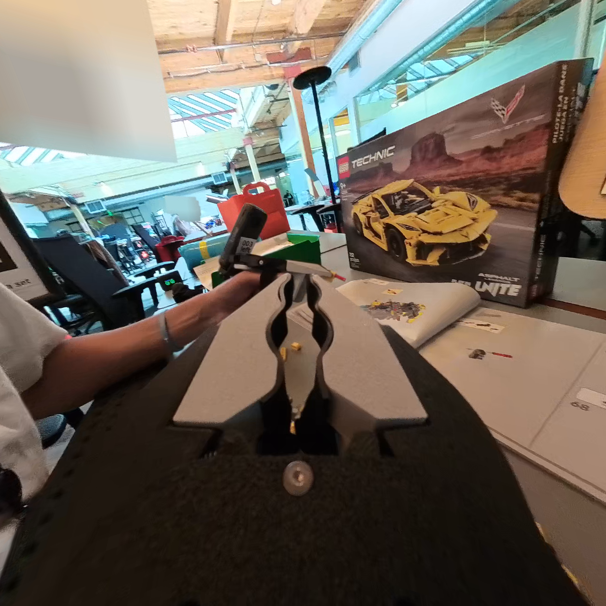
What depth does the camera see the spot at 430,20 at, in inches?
The camera is separated from the spot at 430,20 by 133 in.
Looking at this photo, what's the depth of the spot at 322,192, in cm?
The distance between the lens and the spot at 322,192 is 371 cm.
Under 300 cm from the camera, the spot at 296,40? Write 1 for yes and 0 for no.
0
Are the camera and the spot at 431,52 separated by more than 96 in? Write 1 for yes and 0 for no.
1
